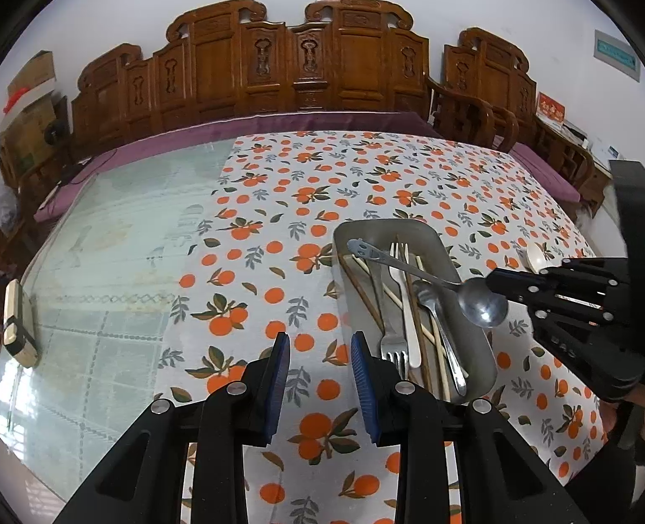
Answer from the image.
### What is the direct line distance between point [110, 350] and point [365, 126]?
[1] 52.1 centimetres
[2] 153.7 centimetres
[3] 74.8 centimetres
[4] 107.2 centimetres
4

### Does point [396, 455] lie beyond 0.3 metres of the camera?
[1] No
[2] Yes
1

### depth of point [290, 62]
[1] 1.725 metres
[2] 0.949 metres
2

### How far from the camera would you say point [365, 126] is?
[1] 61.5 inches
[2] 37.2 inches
2

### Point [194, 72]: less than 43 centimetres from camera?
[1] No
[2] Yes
1

